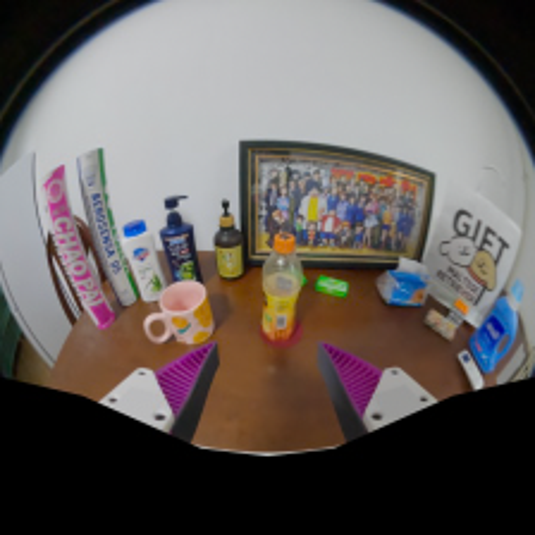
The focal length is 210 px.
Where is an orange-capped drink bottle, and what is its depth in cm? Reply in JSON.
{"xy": [283, 292], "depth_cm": 32.4}
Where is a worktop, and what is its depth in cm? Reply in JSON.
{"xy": [263, 383], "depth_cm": 32.1}
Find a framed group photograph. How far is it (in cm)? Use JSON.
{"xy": [337, 208], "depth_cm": 54.3}
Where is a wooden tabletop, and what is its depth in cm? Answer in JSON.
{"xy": [240, 395], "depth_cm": 30.0}
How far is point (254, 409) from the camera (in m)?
0.28
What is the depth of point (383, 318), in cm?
44.2
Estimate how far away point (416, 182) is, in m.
0.49
